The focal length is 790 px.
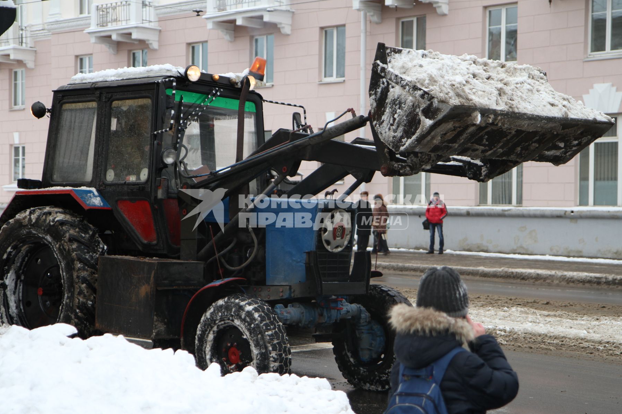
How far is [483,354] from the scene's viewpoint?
125 inches

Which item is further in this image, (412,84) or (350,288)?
(350,288)

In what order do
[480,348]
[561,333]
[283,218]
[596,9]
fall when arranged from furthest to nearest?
[596,9] → [561,333] → [283,218] → [480,348]

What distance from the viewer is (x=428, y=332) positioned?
313 centimetres

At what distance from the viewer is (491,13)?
823 inches

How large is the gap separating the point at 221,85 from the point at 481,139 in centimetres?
265

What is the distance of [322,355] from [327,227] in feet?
6.72

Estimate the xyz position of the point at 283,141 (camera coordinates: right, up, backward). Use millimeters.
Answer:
(-208, 502, -6077)

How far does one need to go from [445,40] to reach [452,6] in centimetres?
91

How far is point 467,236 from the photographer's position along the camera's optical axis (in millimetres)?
21217

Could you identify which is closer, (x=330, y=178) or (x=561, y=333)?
(x=330, y=178)

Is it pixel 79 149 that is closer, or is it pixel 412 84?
pixel 412 84

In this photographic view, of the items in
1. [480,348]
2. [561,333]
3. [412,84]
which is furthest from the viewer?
[561,333]

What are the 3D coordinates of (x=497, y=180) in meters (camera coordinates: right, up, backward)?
(4.89, 0.71, -20.84)

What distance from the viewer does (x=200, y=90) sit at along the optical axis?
683 cm

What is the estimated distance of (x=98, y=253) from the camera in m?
6.55

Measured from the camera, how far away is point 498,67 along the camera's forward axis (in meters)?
5.73

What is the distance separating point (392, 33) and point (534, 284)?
9.62 meters

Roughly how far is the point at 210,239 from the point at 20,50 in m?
27.1

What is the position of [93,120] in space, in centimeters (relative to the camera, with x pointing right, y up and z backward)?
(-195, 77, -708)

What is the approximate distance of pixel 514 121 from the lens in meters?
5.31

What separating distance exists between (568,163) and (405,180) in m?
4.97

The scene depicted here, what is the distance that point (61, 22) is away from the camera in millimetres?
29674
